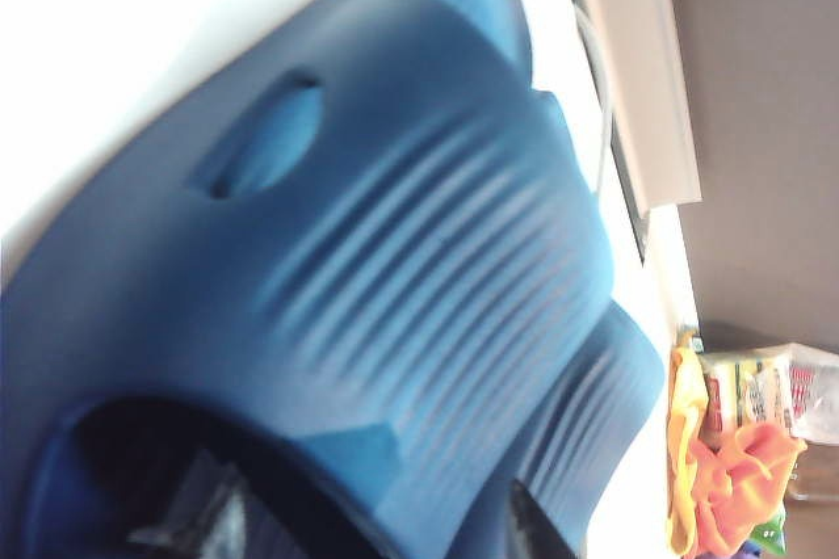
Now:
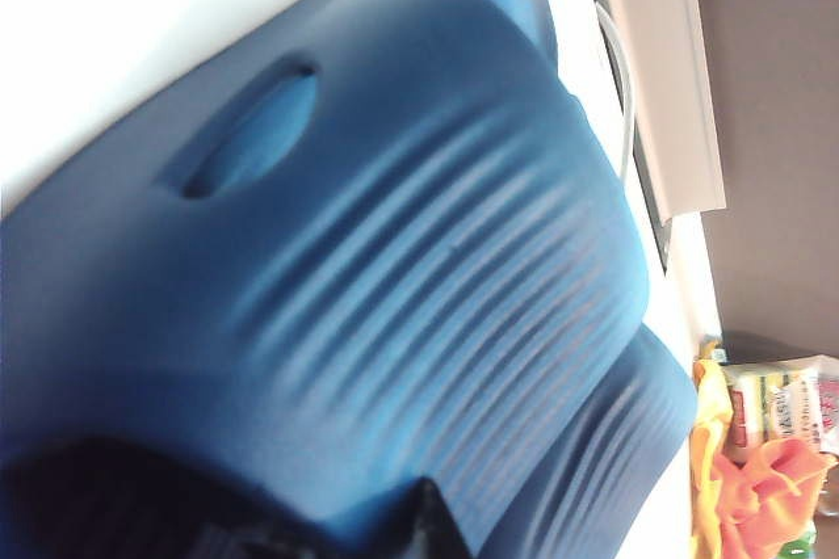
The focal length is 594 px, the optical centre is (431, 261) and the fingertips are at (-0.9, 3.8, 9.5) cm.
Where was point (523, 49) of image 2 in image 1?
[498, 66]
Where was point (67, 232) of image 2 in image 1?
[113, 229]
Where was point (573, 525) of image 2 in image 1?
[551, 483]
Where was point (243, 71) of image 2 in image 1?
[254, 82]
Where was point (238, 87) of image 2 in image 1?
[251, 97]
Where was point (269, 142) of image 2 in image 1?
[283, 147]
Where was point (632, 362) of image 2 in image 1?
[604, 336]
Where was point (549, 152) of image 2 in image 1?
[524, 155]
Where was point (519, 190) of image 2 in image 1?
[499, 188]
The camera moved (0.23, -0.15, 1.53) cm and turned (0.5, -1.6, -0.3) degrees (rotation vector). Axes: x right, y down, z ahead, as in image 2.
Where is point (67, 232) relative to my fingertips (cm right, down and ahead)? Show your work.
In image 1: (113, 229)
Lens distortion: small
With the camera's turn undone = (113, 229) rotated by (-0.5, 1.6, 0.3) degrees = (134, 233)
Parallax in x = 134 - 67 = 67 px
Pixels from centre = 134 - 431 = -297 px
Depth = (focal length × move right - pixels from centre × move ahead) / parallax = (594 × 0.23 - (-297) × 1.53) / 67 = (136.62 - (-454.41)) / 67 = 591.03 / 67 = 8.8 cm
Right of the camera = (x - centre x) × depth / focal length = (67 - 431) × 8.8 / 594 = -5.4 cm
Down from the camera = (y - centre y) × depth / focal length = (232 - 261) × 8.8 / 594 = -0.4 cm
From the fingertips = (right, down, depth) - fingertips = (-5.4, -0.4, 8.8) - (-0.9, 3.8, 9.5) = (-4.5, -4.2, -0.7) cm
Between the fingers? no
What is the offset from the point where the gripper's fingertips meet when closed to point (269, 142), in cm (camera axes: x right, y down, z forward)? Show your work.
In image 1: (283, 147)
Lens distortion: small
With the camera's turn undone = (283, 147) rotated by (-0.5, 1.6, 0.3) degrees = (301, 152)
Parallax in x = 301 - 269 = 32 px
Pixels from centre = 301 - 431 = -130 px
Depth = (focal length × move right - pixels from centre × move ahead) / parallax = (594 × 0.23 - (-130) × 1.53) / 32 = (136.62 - (-198.9)) / 32 = 335.52 / 32 = 10.5 cm
Right of the camera = (x - centre x) × depth / focal length = (269 - 431) × 10.5 / 594 = -2.9 cm
Down from the camera = (y - centre y) × depth / focal length = (142 - 261) × 10.5 / 594 = -2.1 cm
From the fingertips = (right, down, depth) - fingertips = (-2.9, -2.1, 10.5) - (-0.9, 3.8, 9.5) = (-2.0, -5.9, 1.0) cm
Between the fingers? no
